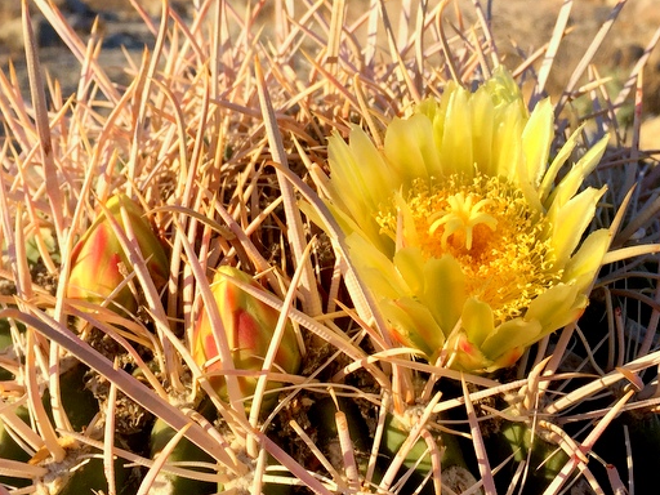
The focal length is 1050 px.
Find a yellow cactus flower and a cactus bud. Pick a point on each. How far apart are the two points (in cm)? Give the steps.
Yellow cactus flower: pixel (471, 223), depth ~ 18.3 cm
Cactus bud: pixel (241, 335), depth ~ 19.0 cm
Difference in the image plane ~ 4.6 cm
Depth difference = 19.0 - 18.3 = 0.7 cm
Straight-line distance = sqrt(difference in the image plane**2 + depth difference**2) = sqrt(4.6**2 + 0.7**2) = 4.7 cm
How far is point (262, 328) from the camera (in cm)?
19.2
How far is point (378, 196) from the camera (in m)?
0.198
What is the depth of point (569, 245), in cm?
19.1
